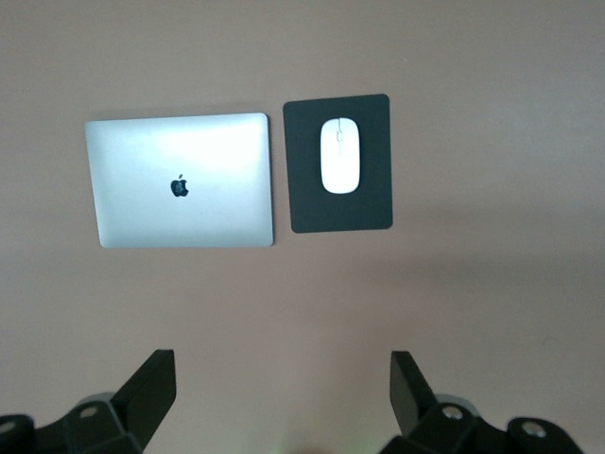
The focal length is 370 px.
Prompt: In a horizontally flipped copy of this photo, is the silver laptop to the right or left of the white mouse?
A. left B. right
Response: B.

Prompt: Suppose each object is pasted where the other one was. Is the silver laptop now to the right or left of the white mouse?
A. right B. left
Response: A.

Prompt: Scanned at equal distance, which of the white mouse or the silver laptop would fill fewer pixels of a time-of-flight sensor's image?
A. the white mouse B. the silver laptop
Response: A.

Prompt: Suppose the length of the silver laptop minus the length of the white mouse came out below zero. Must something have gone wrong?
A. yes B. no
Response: A.

